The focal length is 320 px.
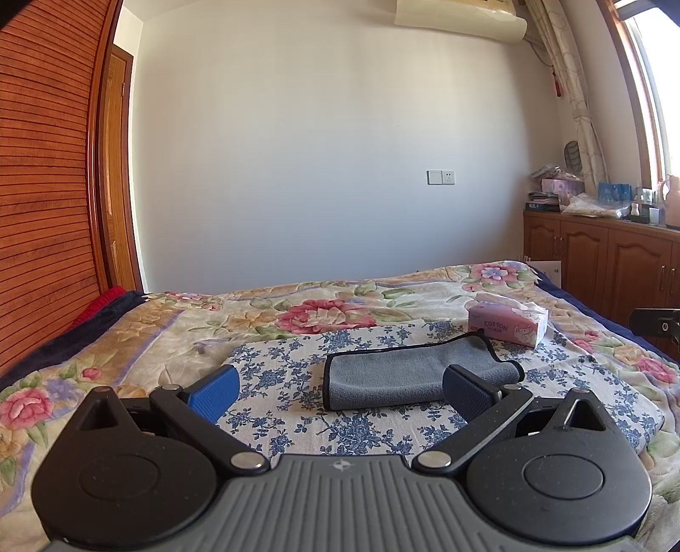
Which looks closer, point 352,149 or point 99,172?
point 99,172

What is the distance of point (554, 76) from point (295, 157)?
1.941 meters

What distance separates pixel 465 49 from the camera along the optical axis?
1.492 m

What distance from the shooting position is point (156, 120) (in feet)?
5.018

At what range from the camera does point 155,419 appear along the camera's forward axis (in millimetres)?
78

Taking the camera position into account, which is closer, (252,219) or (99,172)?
(99,172)

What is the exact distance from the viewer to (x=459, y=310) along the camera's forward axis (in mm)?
802

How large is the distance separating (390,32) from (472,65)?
56.9 centimetres

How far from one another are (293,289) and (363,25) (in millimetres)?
1734

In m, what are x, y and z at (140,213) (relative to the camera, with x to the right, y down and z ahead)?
(-1.305, -0.519, 1.688)

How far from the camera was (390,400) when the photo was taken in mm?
407

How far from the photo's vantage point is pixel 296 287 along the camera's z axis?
108.1 centimetres

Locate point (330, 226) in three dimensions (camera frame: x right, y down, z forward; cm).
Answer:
(-7.1, -38.4, 178.7)

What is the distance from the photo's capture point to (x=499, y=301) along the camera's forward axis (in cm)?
56.4

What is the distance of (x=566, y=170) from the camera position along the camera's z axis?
1469 mm

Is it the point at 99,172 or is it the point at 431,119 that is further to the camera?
the point at 431,119

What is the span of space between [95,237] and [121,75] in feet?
4.891

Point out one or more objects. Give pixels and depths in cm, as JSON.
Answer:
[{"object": "grey towel", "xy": [418, 375], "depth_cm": 46.7}, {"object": "blue-flowered cloth", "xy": [298, 365], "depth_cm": 55.4}, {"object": "bed", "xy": [127, 339], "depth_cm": 63.5}, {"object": "wooden cabinet", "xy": [604, 258], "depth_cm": 110.0}, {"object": "pink tissue box", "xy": [508, 325], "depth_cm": 55.0}]
